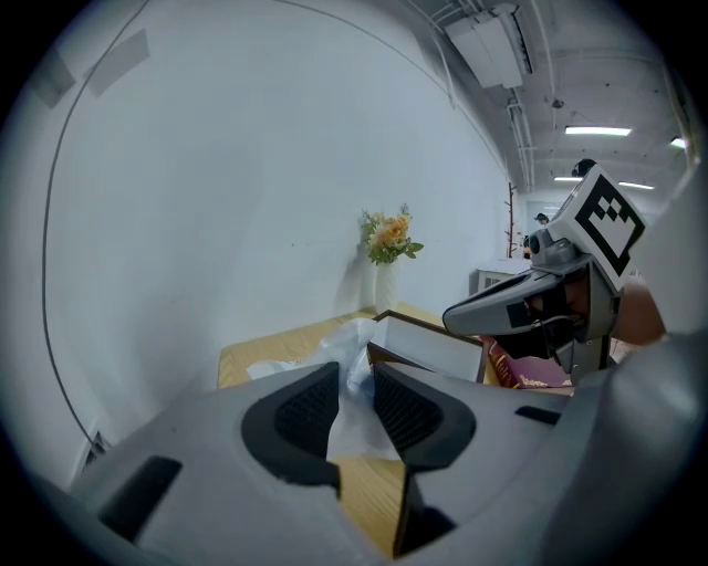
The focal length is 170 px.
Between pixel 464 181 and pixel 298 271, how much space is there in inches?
47.25

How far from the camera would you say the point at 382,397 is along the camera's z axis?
0.309 ft

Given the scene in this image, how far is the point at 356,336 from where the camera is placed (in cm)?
11.7

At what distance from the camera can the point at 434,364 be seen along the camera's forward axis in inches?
11.09

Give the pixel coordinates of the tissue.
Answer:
(357, 411)

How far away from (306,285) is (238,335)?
21.6cm

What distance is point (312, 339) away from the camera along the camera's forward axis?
39.2 cm

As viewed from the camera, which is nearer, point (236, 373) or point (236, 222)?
point (236, 373)

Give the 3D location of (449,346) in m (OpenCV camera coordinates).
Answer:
(0.169, 0.113, 0.257)

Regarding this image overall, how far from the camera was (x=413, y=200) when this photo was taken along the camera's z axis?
62.7cm

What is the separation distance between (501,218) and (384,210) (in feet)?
7.132

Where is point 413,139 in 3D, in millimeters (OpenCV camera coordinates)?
(265, -628, 578)

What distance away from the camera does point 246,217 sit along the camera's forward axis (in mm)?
323

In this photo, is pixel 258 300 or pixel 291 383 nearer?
pixel 291 383

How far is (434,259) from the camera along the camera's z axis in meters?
0.782

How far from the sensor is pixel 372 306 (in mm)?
575

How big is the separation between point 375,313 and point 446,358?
0.940 ft

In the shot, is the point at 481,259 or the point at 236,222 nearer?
the point at 236,222
